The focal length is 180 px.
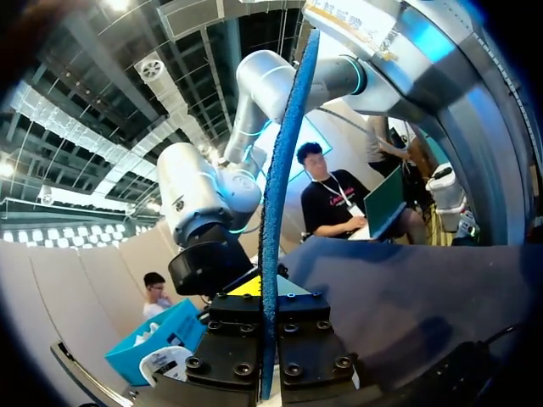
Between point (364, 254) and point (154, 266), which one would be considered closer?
point (364, 254)

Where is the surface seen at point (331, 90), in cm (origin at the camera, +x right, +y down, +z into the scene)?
(14.2, -27.2, 33.4)

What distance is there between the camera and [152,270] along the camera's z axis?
81.37 inches

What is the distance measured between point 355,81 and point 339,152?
1.982 metres

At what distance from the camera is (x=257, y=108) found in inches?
15.46

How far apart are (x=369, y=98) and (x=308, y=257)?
0.623 meters

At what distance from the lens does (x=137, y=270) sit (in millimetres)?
1896

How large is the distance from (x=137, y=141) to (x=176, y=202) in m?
4.866

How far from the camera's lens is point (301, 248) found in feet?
3.021

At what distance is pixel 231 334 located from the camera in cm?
6.2

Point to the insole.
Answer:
[280,187]

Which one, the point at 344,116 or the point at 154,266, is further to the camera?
the point at 344,116

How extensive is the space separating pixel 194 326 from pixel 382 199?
98.4 centimetres

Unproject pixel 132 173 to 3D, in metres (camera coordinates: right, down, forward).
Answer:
(-4.393, -1.092, 4.436)

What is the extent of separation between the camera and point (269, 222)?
0.077m

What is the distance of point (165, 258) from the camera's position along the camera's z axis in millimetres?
2327

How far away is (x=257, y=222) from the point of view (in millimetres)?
2351

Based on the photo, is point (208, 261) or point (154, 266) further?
point (154, 266)
